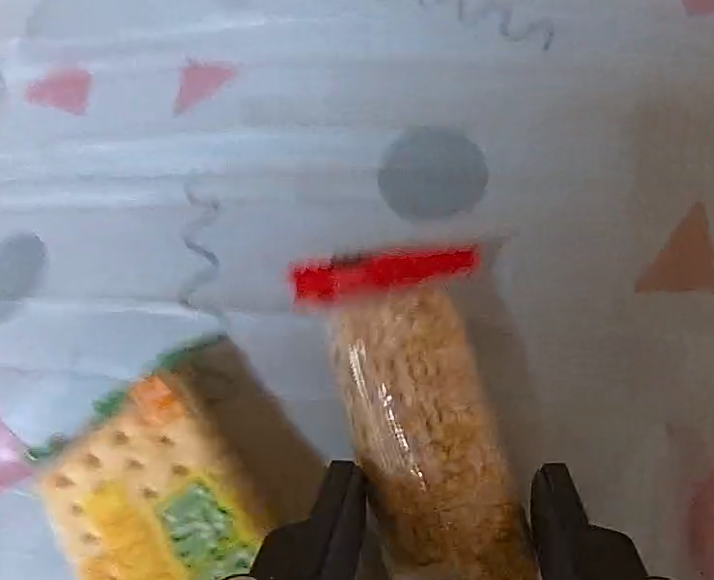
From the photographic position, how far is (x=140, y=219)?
167 millimetres

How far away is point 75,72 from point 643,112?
201 millimetres

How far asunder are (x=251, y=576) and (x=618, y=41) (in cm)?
18.3

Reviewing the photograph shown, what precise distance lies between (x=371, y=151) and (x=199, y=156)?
52 millimetres

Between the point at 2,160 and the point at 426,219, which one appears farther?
the point at 2,160

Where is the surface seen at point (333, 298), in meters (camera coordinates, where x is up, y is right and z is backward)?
(-0.002, -0.005, -0.130)

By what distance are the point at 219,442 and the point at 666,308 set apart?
0.11m

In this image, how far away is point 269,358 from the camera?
144 millimetres

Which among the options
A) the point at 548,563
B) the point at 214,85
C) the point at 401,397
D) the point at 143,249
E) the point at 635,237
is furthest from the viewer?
the point at 214,85

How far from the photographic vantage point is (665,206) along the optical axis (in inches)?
5.65

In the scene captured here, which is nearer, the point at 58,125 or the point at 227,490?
the point at 227,490

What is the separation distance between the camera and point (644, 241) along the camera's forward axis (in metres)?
0.14

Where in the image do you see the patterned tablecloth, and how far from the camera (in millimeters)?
(642,84), 160 millimeters

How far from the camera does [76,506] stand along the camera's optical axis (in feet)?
0.40

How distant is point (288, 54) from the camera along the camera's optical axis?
0.604ft

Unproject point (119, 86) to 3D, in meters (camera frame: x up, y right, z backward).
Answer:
(0.072, -0.087, -0.192)

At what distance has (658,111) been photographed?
0.16 meters

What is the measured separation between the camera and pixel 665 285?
0.14 m
